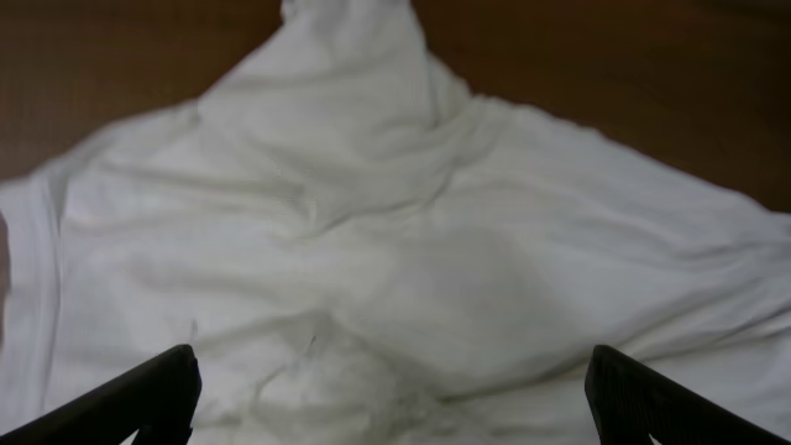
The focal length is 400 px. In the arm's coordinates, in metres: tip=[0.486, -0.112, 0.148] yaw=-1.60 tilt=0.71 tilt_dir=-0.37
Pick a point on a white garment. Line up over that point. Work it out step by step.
White garment: pixel (350, 224)
Going straight down, the gripper lands at: (321, 330)
Offset right in the image ~ 0.015 m
Offset up in the image ~ 0.065 m
Image right, in the arm's axes = (cos(yaw), sin(yaw)) = (cos(-1.60), sin(-1.60)) = (-0.029, -1.000)
Image up, in the arm's axes = (-sin(yaw), cos(yaw)) = (1.000, -0.029)
Move = offset right * image right + offset up * image up = 0.015 * (-0.029, -1.000) + 0.065 * (1.000, -0.029) = (0.065, -0.017) m
Target = tip + move = (0.486, -0.112) + (0.065, -0.017) = (0.551, -0.129) m
Length of the move = sqrt(0.065**2 + (-0.017)**2) = 0.067 m
Lined up before moving (within 0.02 m)? 0.067 >= 0.02, so no
